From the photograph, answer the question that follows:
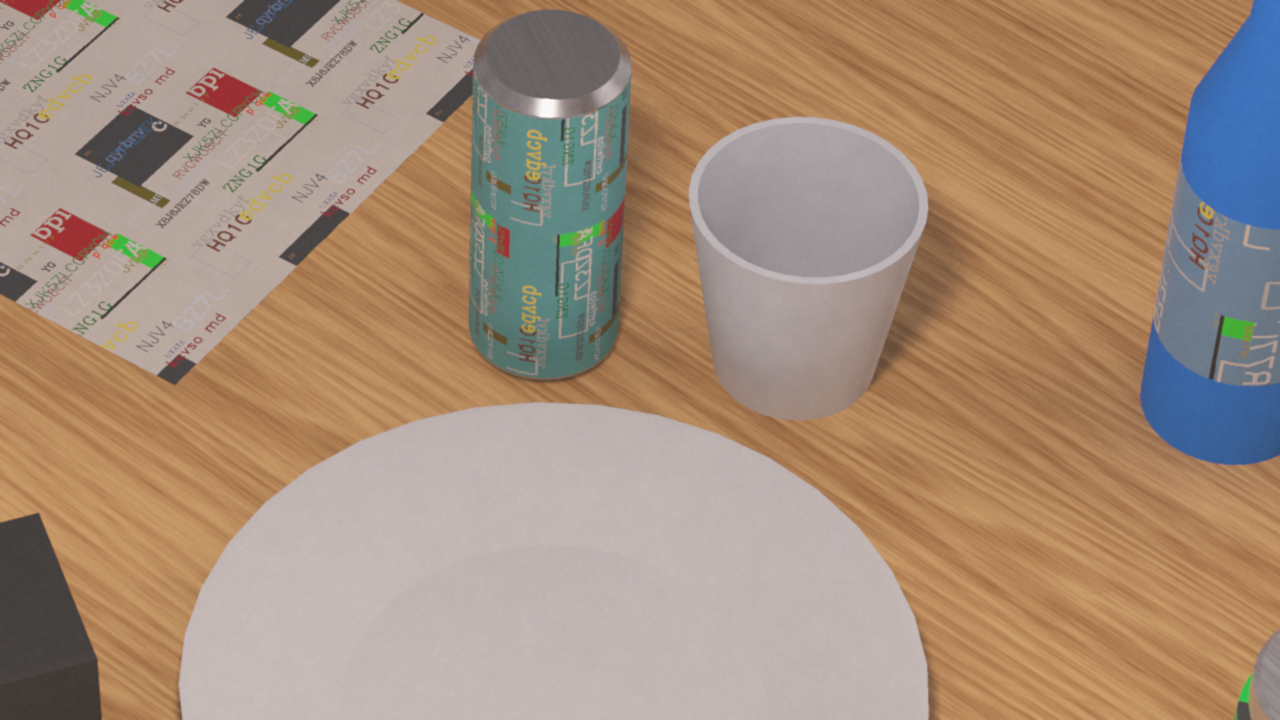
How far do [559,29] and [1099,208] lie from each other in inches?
9.81

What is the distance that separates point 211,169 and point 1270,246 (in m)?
0.400

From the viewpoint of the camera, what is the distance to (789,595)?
4.917 ft

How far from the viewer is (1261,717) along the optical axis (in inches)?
53.83

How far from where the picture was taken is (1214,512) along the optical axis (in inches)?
60.89

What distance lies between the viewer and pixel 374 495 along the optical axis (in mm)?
1517

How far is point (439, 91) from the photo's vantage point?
167.9 centimetres

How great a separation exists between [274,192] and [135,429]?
0.415ft

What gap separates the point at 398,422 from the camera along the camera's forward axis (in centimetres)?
156.1

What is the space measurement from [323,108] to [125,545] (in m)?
0.226

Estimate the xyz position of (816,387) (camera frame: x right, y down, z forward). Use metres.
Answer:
(0.061, 0.010, 1.554)

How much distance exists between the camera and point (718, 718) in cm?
146.9

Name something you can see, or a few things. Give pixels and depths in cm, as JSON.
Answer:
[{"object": "cup", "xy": [802, 228], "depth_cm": 158.4}]

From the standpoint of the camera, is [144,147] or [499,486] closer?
[499,486]

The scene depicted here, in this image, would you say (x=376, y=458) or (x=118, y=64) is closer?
(x=376, y=458)

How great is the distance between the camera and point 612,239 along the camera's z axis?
1540mm

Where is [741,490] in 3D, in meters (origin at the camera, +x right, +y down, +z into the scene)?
(0.034, 0.044, 1.524)
